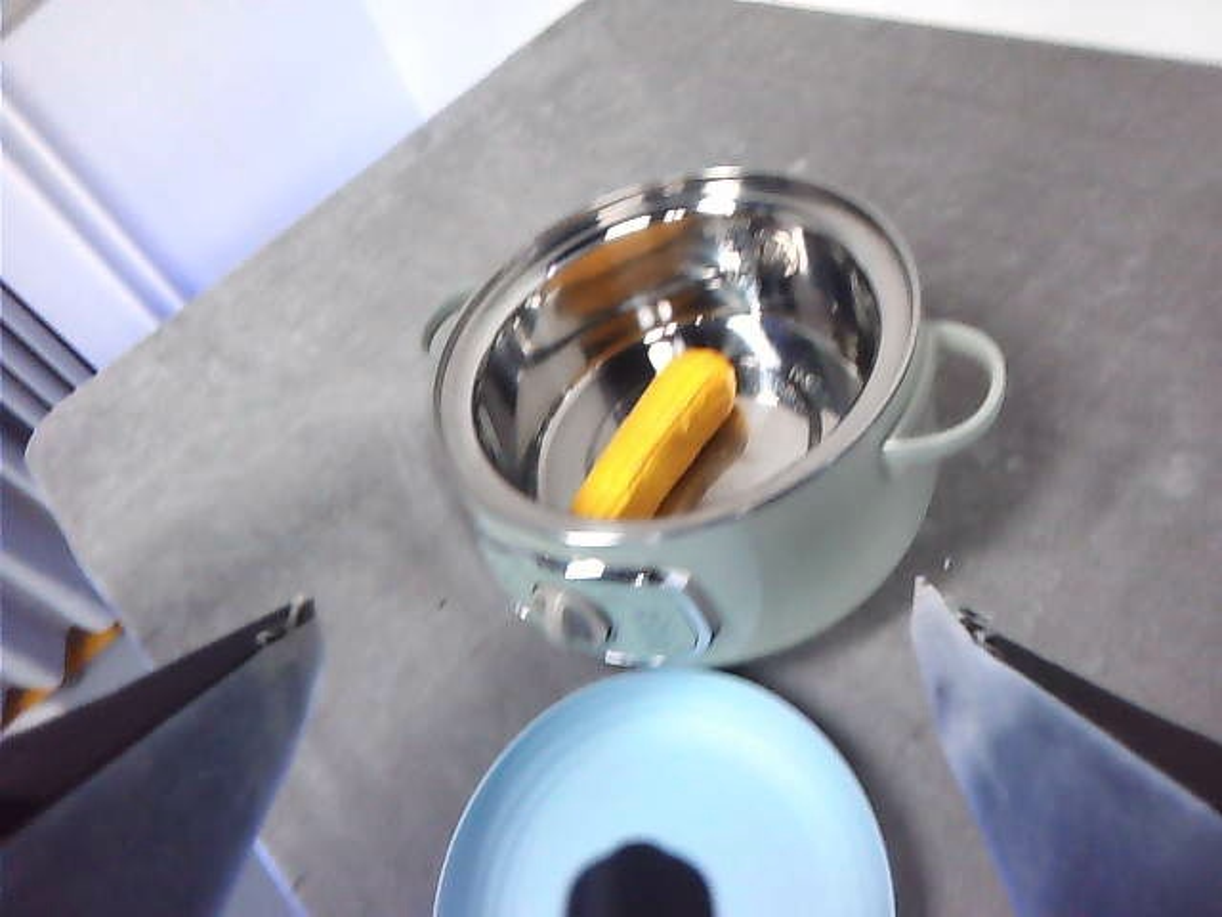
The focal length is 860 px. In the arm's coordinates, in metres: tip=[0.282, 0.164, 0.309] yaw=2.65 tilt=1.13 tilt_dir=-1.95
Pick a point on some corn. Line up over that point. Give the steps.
Corn: at (659, 436)
Spot straight below the gripper: below the picture
Gap right in the picture ≈ -0.030 m
Gap up in the picture ≈ 0.236 m
Picture right, in the arm's axes = (cos(yaw), sin(yaw)) = (cos(2.65), sin(2.65)) = (-0.882, 0.472)
Picture up, in the arm's axes = (-sin(yaw), cos(yaw)) = (-0.472, -0.882)
Move = gap right · picture right + gap up · picture up = -0.030 · (-0.882, 0.472) + 0.236 · (-0.472, -0.882) = (-0.085, -0.222) m
Target = tip + move = (0.282, 0.164) + (-0.085, -0.222) = (0.197, -0.058) m
Distance to move = √((-0.085)² + (-0.222)²) = 0.238 m
Lined up before the move (within 0.02 m)? 0.238 ≥ 0.02, so no
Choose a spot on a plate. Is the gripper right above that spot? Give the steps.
Plate: at (669, 803)
Spot straight below the gripper: below the picture
Gap right in the picture ≈ -0.047 m
Gap up in the picture ≈ 0.081 m
Picture right, in the arm's axes = (cos(yaw), sin(yaw)) = (cos(2.65), sin(2.65)) = (-0.882, 0.472)
Picture up, in the arm's axes = (-sin(yaw), cos(yaw)) = (-0.472, -0.882)
Move = gap right · picture right + gap up · picture up = -0.047 · (-0.882, 0.472) + 0.081 · (-0.472, -0.882) = (0.003, -0.094) m
Target = tip + move = (0.282, 0.164) + (0.003, -0.094) = (0.285, 0.070) m
Distance to move = √(0.003² + (-0.094)²) = 0.094 m
Lined up (within 0.02 m)? 0.094 ≥ 0.02, so no
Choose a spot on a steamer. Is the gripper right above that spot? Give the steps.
Steamer: at (764, 535)
Spot straight below the gripper: below the picture
Gap right in the picture ≈ 0.017 m
Gap up in the picture ≈ 0.140 m
Picture right, in the arm's axes = (cos(yaw), sin(yaw)) = (cos(2.65), sin(2.65)) = (-0.882, 0.472)
Picture up, in the arm's axes = (-sin(yaw), cos(yaw)) = (-0.472, -0.882)
Move = gap right · picture right + gap up · picture up = 0.017 · (-0.882, 0.472) + 0.140 · (-0.472, -0.882) = (-0.081, -0.115) m
Target = tip + move = (0.282, 0.164) + (-0.081, -0.115) = (0.201, 0.049) m
Distance to move = √((-0.081)² + (-0.115)²) = 0.141 m
Lined up (within 0.02 m)? 0.141 ≥ 0.02, so no
